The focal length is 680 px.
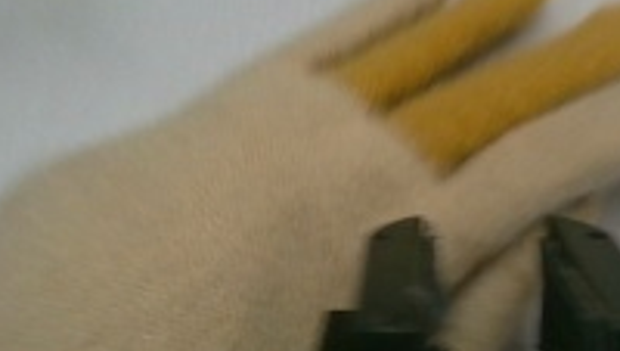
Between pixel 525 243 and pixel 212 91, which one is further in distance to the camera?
pixel 212 91

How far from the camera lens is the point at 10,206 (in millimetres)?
163

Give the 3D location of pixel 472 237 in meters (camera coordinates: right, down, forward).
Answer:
(0.026, 0.010, 0.103)

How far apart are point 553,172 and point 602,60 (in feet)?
0.116

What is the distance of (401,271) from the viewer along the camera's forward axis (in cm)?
8.6

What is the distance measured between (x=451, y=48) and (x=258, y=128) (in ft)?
0.155

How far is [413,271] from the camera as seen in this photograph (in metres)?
0.085

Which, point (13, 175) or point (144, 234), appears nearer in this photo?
point (144, 234)

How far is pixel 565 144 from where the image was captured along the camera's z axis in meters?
0.105

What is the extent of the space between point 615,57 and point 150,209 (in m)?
0.097

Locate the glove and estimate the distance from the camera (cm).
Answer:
(237, 222), 13.0 cm

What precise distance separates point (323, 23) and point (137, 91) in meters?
0.050

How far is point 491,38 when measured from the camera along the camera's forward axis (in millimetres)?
159

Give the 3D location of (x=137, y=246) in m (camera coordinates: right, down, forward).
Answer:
(-0.032, 0.014, 0.134)

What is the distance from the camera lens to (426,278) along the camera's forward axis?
0.274 feet

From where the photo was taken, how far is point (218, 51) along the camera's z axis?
18.4 cm

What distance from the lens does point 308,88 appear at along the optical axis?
160 millimetres
